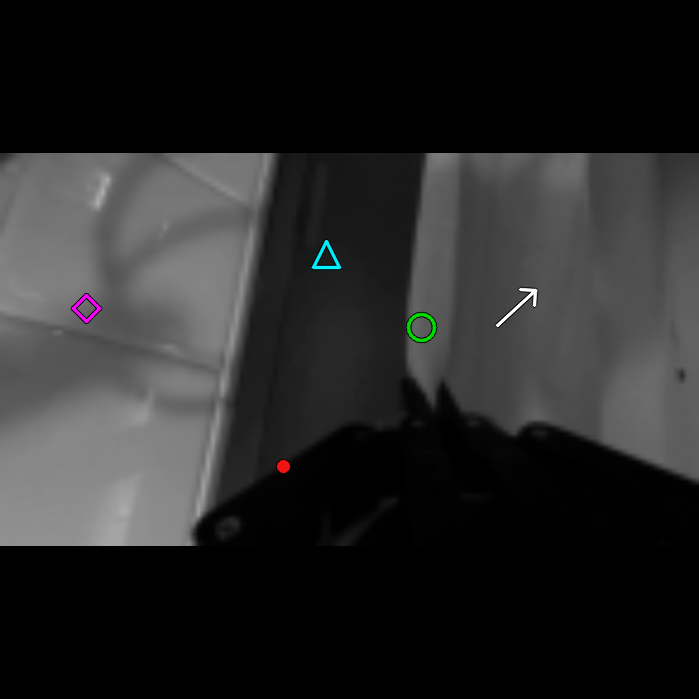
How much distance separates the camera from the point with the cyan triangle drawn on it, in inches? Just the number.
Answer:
16.8
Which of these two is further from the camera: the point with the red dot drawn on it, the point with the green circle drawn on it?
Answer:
point with the green circle drawn on it
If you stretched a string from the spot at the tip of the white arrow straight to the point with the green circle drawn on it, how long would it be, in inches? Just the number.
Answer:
6.6
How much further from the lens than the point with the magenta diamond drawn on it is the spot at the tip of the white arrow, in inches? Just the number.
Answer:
4.0
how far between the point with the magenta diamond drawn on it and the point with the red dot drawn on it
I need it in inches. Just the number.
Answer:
5.9
